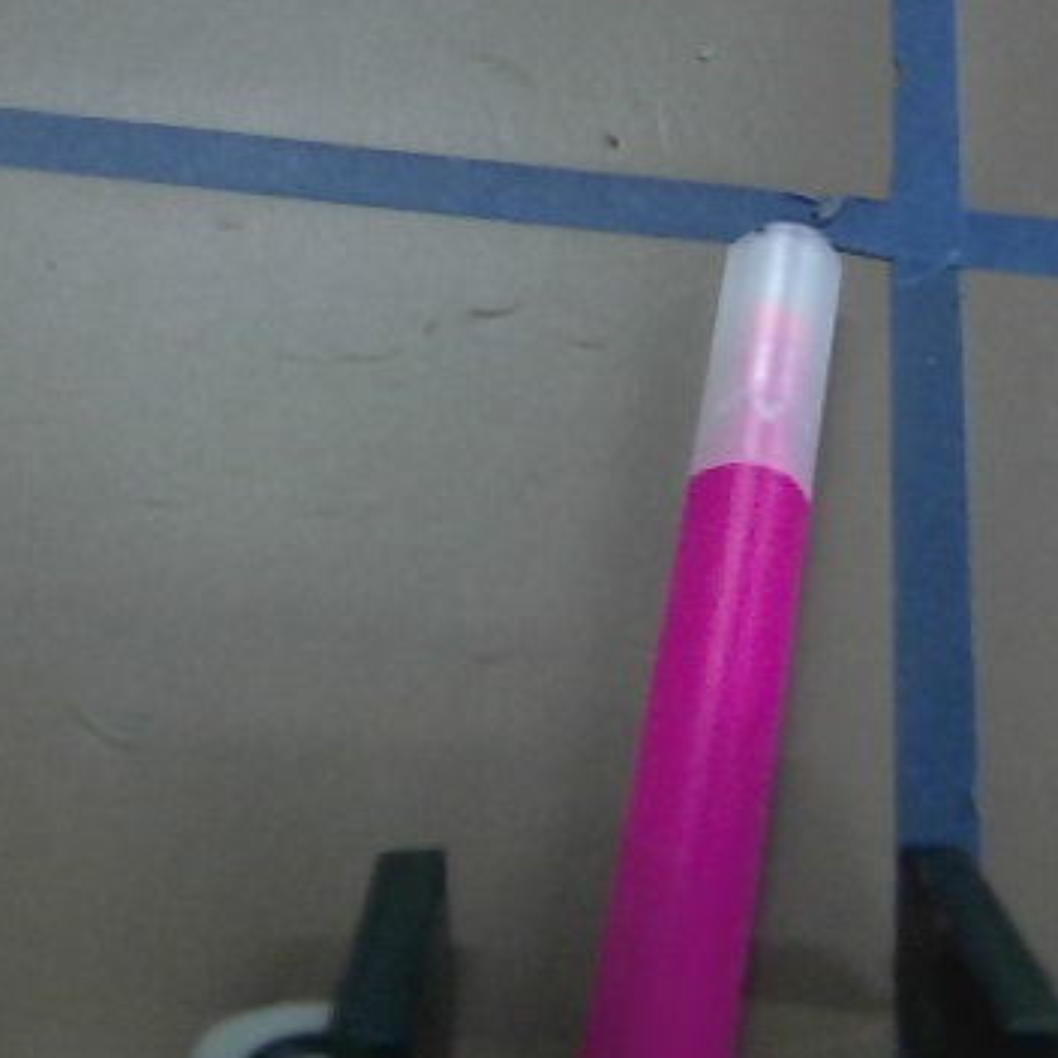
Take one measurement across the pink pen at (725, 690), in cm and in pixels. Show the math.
Real size ≈ 1.5 cm
Edge pixels: (654, 681), (782, 698)
Size in the image = sqrt((782 - 654)^2 + (698 - 681)^2) = 129 px
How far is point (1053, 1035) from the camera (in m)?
0.114
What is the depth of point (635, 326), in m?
0.194
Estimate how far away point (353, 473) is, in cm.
18.3
